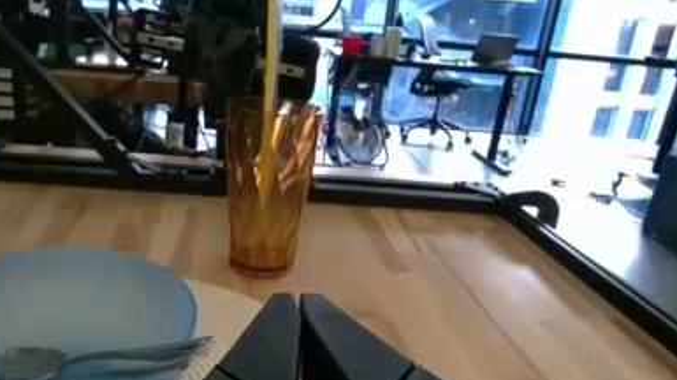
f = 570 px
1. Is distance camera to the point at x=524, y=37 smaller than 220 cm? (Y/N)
N.
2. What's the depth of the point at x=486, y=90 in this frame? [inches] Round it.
Approx. 188 in.
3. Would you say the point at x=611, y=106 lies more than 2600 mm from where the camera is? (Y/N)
Y.
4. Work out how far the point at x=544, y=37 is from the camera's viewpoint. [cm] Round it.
Approx. 488 cm.
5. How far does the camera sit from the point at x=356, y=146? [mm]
Approx. 4124 mm.
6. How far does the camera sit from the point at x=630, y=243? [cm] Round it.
Approx. 335 cm.
